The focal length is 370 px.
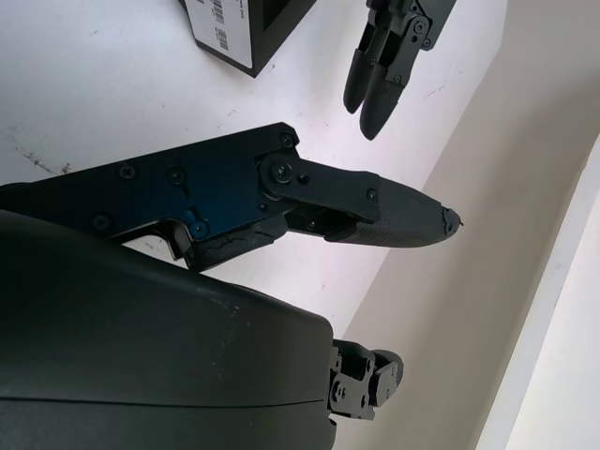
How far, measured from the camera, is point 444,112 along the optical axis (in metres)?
0.693

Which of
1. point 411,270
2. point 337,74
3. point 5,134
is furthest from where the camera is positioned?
point 411,270

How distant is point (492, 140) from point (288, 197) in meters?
0.891

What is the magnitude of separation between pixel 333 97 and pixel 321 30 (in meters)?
0.064

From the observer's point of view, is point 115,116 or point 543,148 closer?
point 115,116

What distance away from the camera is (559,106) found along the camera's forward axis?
0.849 metres

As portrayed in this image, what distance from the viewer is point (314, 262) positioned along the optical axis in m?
0.447

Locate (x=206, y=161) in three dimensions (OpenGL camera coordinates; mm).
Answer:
(-22, 14, -80)

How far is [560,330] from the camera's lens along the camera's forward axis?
0.650 m

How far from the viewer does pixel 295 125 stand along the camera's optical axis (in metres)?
0.315

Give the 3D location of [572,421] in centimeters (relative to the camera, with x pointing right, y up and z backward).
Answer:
(44.4, -32.8, -61.3)

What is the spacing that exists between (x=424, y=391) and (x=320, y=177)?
751 mm

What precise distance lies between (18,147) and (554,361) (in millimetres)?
783

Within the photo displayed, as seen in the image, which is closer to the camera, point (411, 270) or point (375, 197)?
point (375, 197)

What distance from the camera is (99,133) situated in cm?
18.3

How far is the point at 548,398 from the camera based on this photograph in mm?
621

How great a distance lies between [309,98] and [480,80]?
68.5 centimetres

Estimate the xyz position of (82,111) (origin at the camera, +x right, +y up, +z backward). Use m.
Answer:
(-0.107, 0.054, -0.172)

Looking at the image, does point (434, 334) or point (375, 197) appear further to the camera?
point (434, 334)

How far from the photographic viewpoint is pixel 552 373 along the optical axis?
0.633 metres

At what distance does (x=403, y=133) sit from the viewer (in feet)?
1.792

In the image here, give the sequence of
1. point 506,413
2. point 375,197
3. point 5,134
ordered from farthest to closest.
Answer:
point 506,413, point 5,134, point 375,197

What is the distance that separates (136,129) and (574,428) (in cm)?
78.1
